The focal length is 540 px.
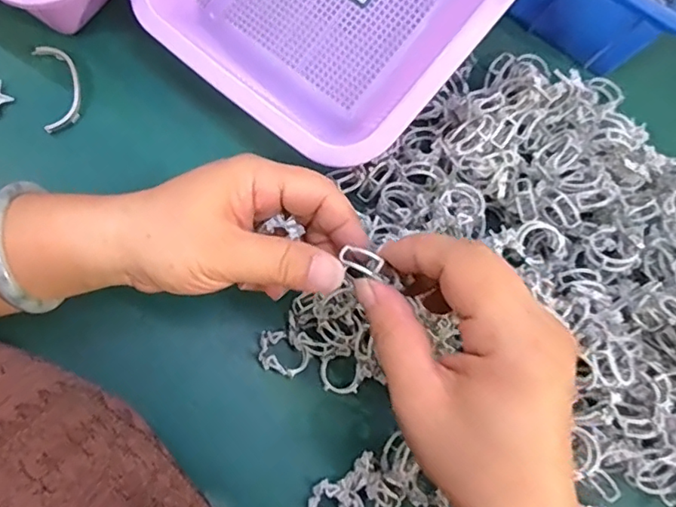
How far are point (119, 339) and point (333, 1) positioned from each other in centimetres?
26.7

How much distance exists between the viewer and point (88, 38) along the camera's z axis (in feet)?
1.140

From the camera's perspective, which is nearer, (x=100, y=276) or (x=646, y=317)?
(x=100, y=276)

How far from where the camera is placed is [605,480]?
1.119 ft

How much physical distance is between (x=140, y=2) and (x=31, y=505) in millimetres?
275

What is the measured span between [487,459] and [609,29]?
31.2 centimetres

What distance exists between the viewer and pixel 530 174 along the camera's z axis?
357 millimetres

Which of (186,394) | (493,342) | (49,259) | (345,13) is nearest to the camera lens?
(493,342)

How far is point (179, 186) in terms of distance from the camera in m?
0.237

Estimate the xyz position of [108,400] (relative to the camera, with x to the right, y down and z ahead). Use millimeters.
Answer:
(-124, 79, 277)

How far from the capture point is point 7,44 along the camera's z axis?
0.327 metres

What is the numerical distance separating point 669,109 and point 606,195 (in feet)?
0.508

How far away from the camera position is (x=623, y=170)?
0.352 meters

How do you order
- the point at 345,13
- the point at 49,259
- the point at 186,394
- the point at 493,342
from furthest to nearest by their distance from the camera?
the point at 345,13, the point at 186,394, the point at 49,259, the point at 493,342

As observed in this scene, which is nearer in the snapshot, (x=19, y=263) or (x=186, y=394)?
(x=19, y=263)

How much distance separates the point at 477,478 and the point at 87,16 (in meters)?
0.353

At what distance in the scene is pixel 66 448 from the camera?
0.221 meters

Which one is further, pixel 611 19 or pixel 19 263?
pixel 611 19

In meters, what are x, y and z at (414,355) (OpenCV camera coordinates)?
(0.027, 0.040, 0.228)

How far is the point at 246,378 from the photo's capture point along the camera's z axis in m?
0.333

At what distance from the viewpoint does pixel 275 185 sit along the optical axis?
245mm

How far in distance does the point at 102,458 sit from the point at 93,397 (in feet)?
0.145

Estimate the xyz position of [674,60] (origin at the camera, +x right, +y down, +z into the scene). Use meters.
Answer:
(0.238, -0.144, 0.450)
